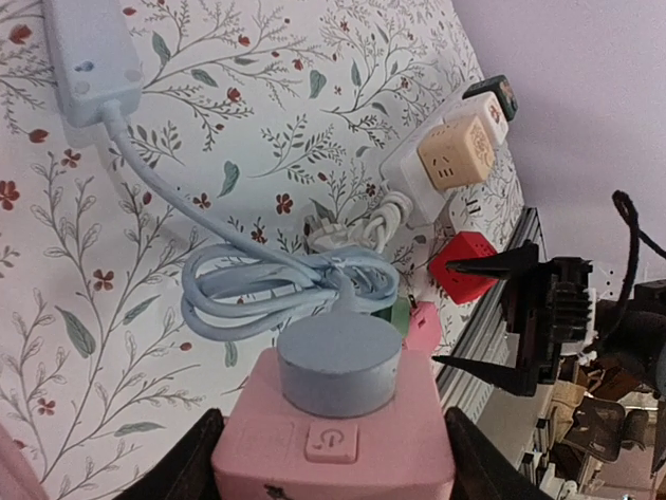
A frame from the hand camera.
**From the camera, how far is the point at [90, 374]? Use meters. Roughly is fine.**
0.17 meters

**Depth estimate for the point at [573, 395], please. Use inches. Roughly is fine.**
60 inches

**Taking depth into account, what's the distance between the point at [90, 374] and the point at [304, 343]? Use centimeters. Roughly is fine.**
17 centimeters

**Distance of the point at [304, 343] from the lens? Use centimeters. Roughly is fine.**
9 centimeters

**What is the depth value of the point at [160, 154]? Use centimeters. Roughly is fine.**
21 centimeters

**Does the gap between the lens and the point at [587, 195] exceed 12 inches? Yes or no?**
Yes

